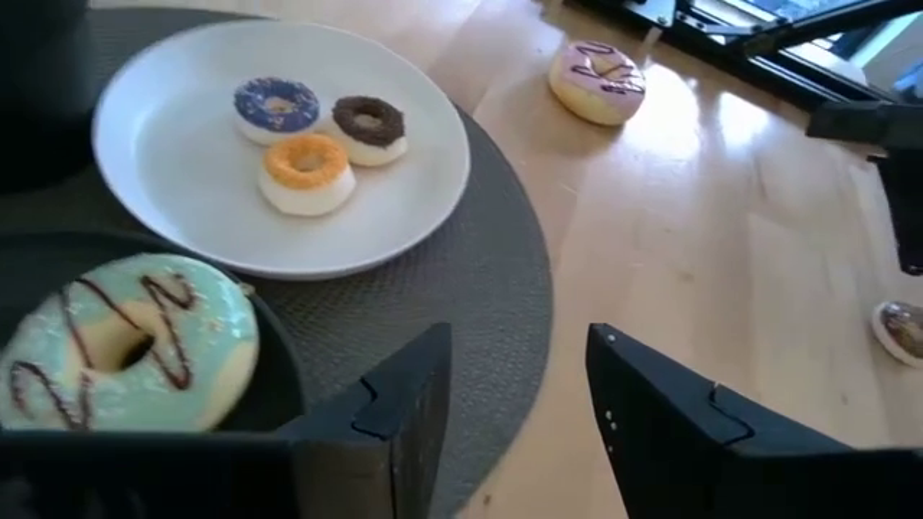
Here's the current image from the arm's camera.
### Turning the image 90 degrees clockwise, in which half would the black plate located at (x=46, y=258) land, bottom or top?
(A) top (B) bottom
A

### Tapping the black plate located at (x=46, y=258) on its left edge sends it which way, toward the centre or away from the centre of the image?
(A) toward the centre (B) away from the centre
A

